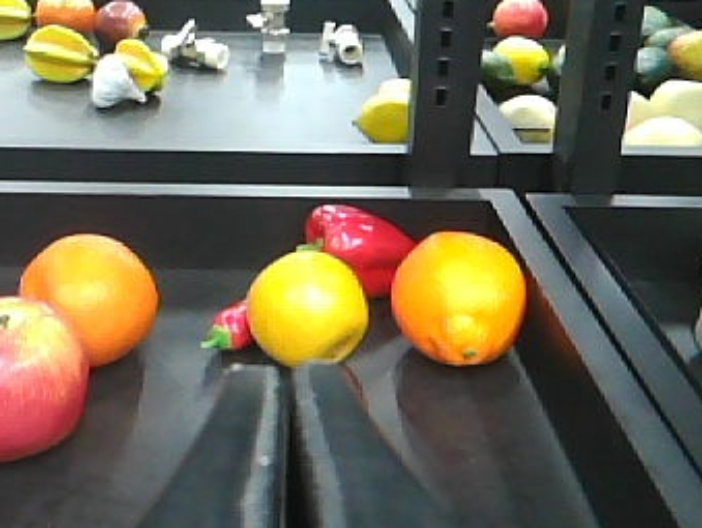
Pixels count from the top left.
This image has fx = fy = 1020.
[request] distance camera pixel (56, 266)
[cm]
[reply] 69.0 centimetres
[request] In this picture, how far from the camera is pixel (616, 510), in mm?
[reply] 594 millimetres
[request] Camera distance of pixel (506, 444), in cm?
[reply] 68.0 centimetres
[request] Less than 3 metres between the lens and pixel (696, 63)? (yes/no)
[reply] yes
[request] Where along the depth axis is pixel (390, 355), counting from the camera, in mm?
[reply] 769 millimetres
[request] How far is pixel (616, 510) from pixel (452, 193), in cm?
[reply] 35.7 centimetres
